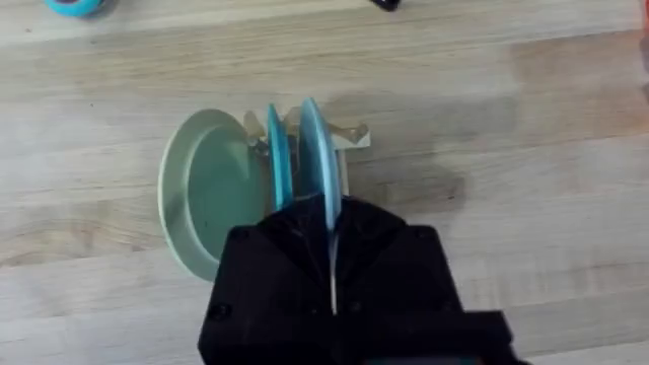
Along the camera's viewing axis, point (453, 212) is 32.1 centimetres out.
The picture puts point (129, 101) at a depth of 30.9 centimetres.
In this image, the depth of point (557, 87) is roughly 32.4 centimetres.
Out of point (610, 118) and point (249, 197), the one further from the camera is point (610, 118).
